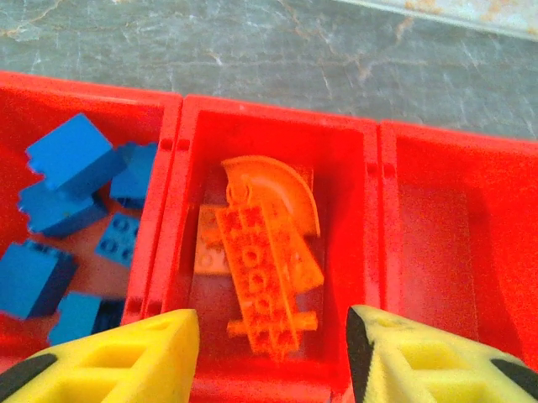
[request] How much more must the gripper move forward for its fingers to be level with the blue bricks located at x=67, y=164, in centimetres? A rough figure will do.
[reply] 11 cm
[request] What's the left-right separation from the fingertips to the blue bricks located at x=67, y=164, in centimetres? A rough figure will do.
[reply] left: 12 cm
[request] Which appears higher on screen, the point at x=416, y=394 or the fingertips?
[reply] the fingertips
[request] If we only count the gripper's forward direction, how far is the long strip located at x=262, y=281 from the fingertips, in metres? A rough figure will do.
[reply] 0.10 m
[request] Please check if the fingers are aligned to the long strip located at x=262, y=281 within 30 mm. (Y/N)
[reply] N
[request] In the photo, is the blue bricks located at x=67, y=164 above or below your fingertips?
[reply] above
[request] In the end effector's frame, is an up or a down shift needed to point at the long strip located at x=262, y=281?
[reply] down
